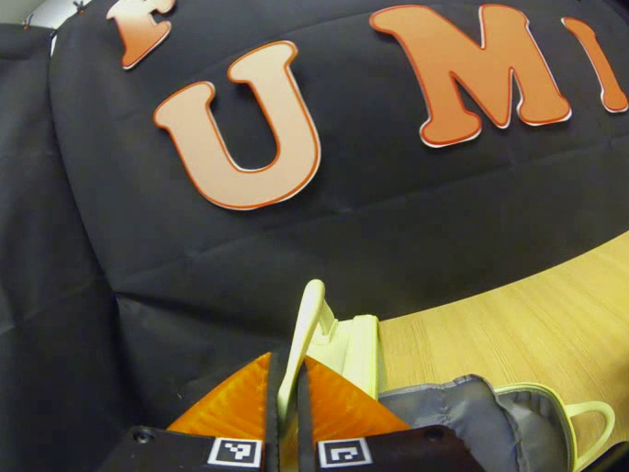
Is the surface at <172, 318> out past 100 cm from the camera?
no

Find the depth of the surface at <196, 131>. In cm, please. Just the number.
51.0

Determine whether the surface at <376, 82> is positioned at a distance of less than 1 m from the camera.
yes

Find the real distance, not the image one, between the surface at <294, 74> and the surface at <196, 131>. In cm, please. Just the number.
22.6

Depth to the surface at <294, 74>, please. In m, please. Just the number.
0.456

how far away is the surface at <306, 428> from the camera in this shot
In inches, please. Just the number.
3.1

